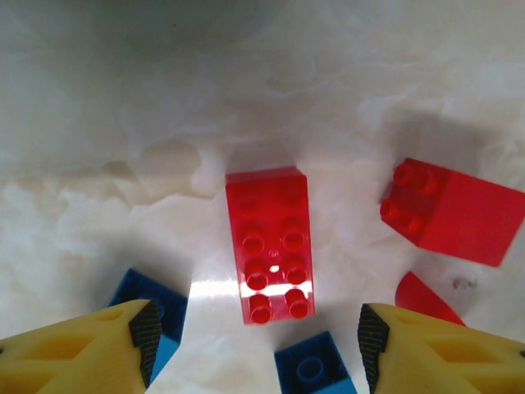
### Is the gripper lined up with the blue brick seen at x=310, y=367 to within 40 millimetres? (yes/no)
No.

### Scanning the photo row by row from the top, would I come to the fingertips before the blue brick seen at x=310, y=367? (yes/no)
Yes.

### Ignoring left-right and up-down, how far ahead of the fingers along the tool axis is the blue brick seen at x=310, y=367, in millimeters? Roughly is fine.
About 34 millimetres.

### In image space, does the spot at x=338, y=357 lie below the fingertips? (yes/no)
Yes.

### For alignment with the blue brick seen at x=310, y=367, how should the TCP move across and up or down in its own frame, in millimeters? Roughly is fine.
25 millimetres right / 68 millimetres down.

